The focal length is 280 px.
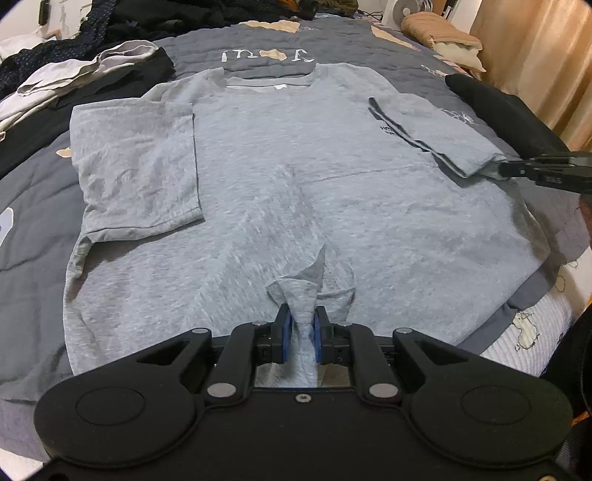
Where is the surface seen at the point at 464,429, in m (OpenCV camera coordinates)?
(0.034, 0.039, 0.042)

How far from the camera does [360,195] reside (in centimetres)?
23.8

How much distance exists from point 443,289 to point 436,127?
263 millimetres

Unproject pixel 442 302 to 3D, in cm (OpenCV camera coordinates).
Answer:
(11.4, 4.7, 20.3)

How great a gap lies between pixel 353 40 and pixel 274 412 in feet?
2.964

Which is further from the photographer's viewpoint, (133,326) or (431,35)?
(431,35)

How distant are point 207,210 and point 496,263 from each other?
0.951 feet

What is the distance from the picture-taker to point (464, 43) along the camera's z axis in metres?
1.122

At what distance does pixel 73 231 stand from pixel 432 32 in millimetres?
1808

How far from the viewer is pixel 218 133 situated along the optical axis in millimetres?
269

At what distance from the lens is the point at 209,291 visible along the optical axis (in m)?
0.165

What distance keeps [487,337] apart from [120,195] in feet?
1.190

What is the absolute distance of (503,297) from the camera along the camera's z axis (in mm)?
225

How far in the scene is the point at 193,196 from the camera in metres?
0.210

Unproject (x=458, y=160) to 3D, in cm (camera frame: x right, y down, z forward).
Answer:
(19.5, -10.6, 29.8)

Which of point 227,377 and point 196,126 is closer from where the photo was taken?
point 227,377

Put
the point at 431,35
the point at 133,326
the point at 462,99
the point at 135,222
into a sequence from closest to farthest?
the point at 133,326 < the point at 135,222 < the point at 462,99 < the point at 431,35

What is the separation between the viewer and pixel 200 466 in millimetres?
36

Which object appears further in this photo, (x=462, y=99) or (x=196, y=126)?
(x=462, y=99)

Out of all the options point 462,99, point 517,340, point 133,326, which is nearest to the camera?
point 133,326

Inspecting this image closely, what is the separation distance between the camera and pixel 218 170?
0.236 meters

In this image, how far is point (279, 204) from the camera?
20.0 cm

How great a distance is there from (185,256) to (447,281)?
8.31 inches
